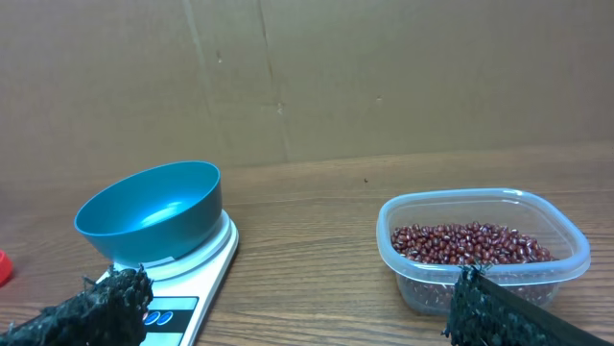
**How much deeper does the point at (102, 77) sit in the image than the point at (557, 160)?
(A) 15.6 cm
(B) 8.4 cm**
(A)

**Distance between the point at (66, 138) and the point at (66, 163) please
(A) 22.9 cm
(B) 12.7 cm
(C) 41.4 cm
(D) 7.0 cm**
(D)

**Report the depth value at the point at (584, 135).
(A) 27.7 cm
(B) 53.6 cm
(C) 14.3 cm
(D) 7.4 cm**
(B)

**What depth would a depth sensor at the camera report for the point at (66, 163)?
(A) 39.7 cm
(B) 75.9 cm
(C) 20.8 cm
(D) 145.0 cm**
(B)

